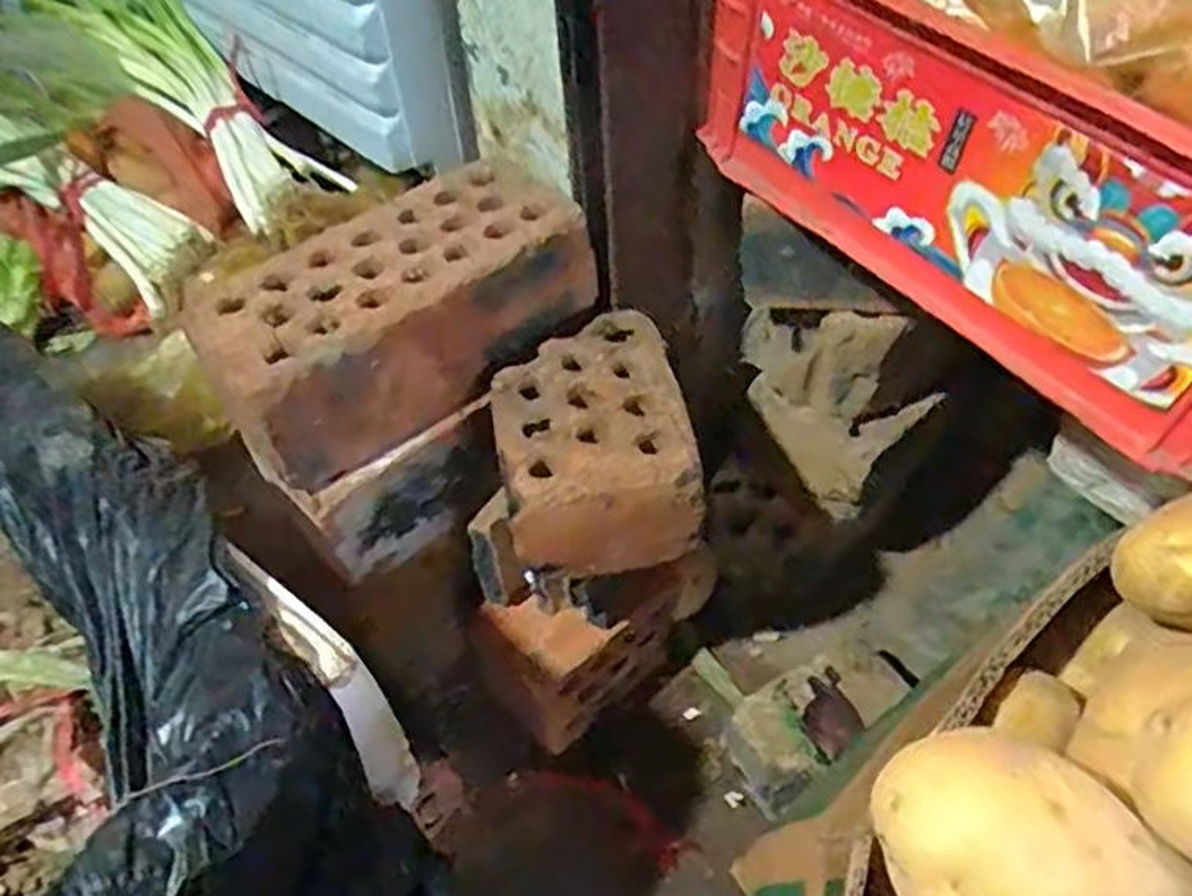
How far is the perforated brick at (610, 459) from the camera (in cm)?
52.5
